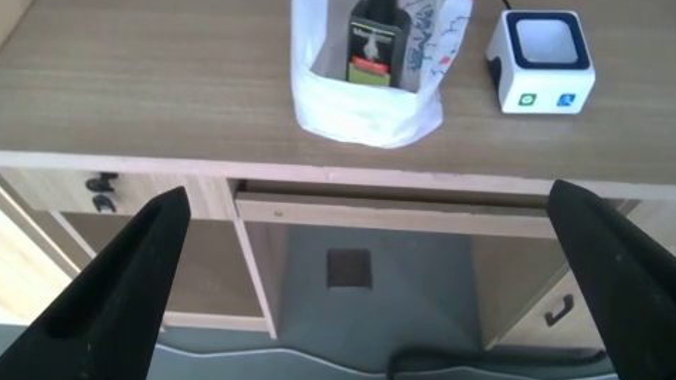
1. Using depth, how far is the point at (218, 272) from the point at (516, 128)?
A: 48 centimeters B: 76 centimeters
B
2. Using depth, how far is the bag @ (373, 91) from the point at (57, 105)?
A: 5 centimeters B: 10 centimeters C: 20 centimeters D: 39 centimeters
D
3. Using depth, how far is the point at (369, 64) from the point at (87, 70)?
A: 36 centimeters B: 72 centimeters C: 145 centimeters
A
